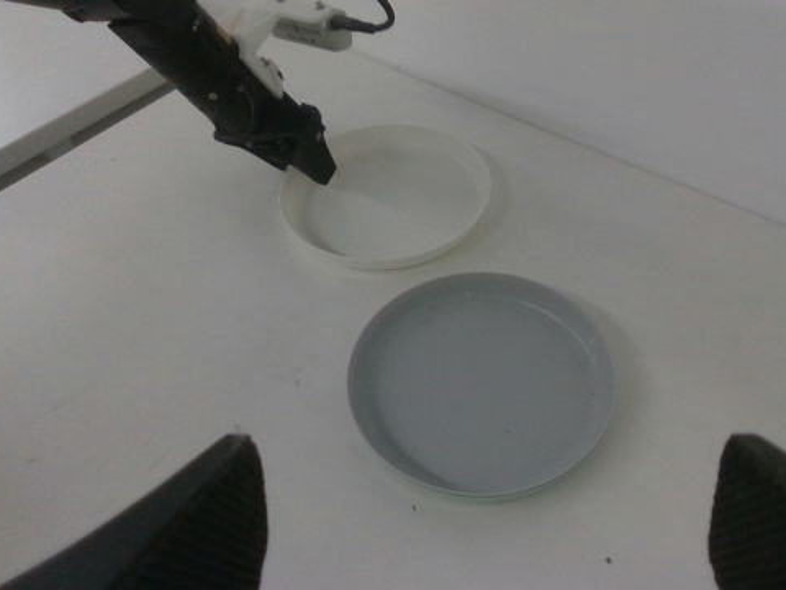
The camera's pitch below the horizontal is 47 deg.
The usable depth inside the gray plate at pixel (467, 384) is 11 millimeters.
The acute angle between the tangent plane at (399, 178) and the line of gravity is 90 deg.
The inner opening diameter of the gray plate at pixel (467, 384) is 177 millimeters.
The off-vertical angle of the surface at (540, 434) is 89 deg.
